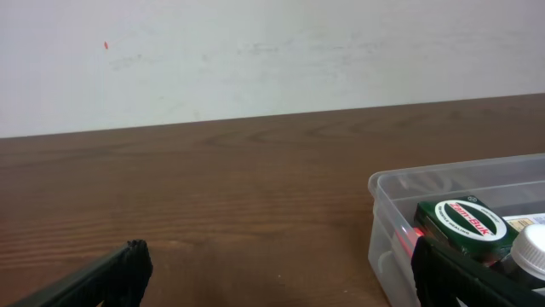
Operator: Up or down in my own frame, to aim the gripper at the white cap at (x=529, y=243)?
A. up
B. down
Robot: B
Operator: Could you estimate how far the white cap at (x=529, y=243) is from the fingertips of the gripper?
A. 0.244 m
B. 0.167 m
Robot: B
